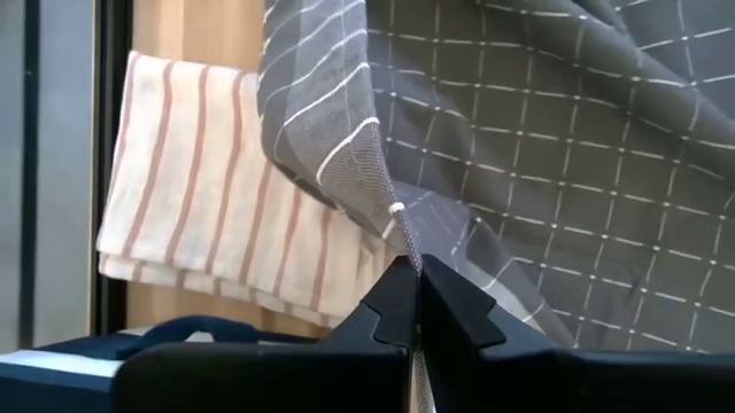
**Pixel (596, 53) and the striped cloth at pixel (202, 212): distance? [cm] A rough figure will do. Tell me briefly.**
Best guess: 31 cm.

**Which is more close to camera, the striped cloth at pixel (202, 212) or pixel (639, 270)? Tell me briefly.**
Pretty sure it's pixel (639, 270).

**Pixel (364, 360) is how far from the camera? [cm] A rough figure will do. Tell me briefly.**
The depth is 3 cm.

**nearer the camera? pixel (36, 340) or pixel (147, 134)
Tell me briefly.**
Pixel (147, 134), by the look of it.

**How far is pixel (431, 73) from me, looking through this camera? [cm] A rough figure will do. Tell me briefly.**
26 cm.

**Say how far pixel (431, 73) is from pixel (422, 260). [cm] A rough figure will do. Tell me briefly.**
The distance is about 20 cm.

**Give me the range from the camera to pixel (596, 53). [cm] A rough figure will do. Tell me briefly.**
Depth: 24 cm.

